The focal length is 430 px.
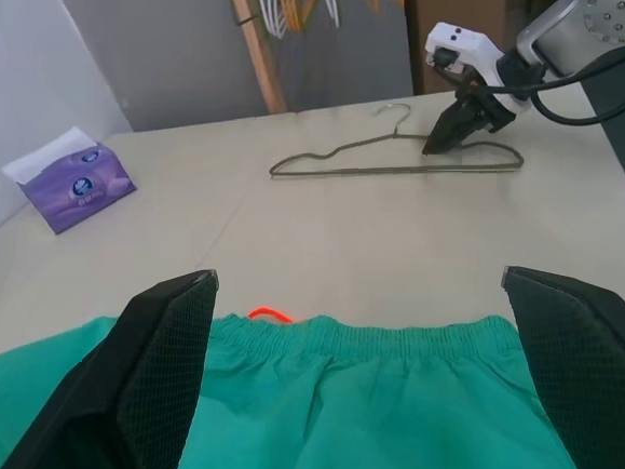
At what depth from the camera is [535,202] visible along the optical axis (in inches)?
14.48

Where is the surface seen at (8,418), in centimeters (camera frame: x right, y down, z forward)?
(-17.3, 10.5, 24.4)

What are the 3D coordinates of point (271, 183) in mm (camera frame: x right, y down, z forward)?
(-49, -63, 526)

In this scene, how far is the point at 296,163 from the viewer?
1.805 feet

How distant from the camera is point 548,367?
82 mm

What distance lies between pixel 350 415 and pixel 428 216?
0.225 meters

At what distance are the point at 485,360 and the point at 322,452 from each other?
0.107 m

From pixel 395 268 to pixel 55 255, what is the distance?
0.425 metres

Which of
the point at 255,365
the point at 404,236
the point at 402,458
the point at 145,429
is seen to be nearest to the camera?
the point at 145,429

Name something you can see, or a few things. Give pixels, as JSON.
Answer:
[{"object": "hanger", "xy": [399, 170]}]

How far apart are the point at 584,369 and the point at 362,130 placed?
1.741 feet

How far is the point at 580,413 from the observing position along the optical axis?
73mm

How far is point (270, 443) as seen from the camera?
21.8 centimetres

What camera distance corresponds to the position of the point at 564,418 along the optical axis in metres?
0.078

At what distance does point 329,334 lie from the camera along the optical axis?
10.84 inches

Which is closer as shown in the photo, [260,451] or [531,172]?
[260,451]

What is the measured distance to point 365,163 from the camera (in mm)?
502

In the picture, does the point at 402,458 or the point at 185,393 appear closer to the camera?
the point at 185,393
